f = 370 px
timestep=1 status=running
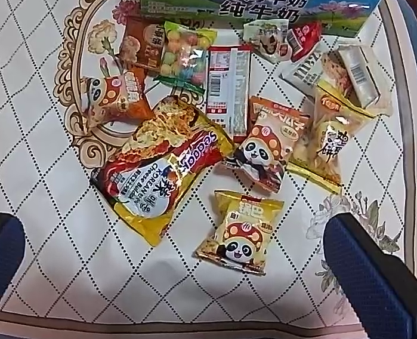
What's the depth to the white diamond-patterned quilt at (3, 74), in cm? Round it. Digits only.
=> 35
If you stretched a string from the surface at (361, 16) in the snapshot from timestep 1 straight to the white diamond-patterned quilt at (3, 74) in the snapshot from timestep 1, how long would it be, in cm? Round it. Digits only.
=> 40
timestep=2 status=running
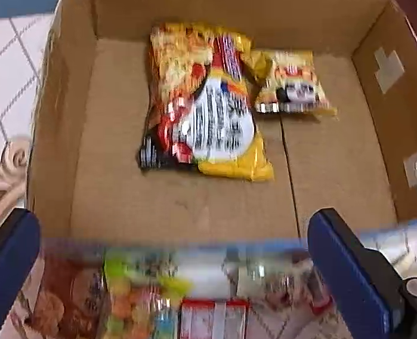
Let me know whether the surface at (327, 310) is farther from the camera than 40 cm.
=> no
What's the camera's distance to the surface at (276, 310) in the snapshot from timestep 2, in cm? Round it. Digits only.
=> 28
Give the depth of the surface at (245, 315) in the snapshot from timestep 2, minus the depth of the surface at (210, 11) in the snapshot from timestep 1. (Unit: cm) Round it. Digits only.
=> -7
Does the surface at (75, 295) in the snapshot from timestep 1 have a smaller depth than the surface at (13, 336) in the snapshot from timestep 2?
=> no
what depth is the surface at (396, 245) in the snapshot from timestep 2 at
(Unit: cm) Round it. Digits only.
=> 38
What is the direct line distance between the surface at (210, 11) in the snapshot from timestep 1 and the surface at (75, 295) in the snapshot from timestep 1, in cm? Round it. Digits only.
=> 31
